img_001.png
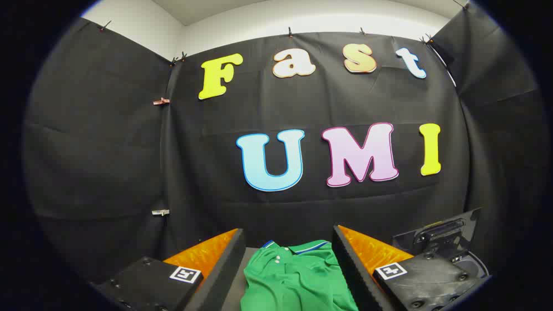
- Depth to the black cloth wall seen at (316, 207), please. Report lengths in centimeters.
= 81.7
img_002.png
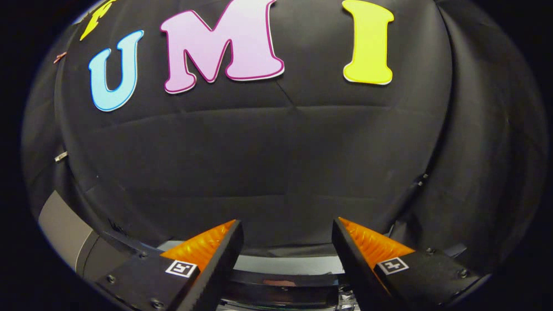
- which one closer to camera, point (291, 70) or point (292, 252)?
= point (291, 70)
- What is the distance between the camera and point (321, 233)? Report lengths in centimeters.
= 81.1
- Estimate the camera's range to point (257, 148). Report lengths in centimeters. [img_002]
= 55.7
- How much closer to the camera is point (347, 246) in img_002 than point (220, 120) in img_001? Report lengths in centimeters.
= 80.5
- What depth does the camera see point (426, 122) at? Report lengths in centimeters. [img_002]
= 47.8
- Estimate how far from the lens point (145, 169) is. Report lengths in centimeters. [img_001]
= 76.7
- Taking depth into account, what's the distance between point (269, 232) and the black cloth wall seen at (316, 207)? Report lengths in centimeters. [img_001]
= 27.8
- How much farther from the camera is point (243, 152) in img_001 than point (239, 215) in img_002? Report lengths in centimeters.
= 14.1
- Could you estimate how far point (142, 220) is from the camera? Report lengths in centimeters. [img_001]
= 66.6
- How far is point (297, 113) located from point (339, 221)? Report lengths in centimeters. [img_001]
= 63.7
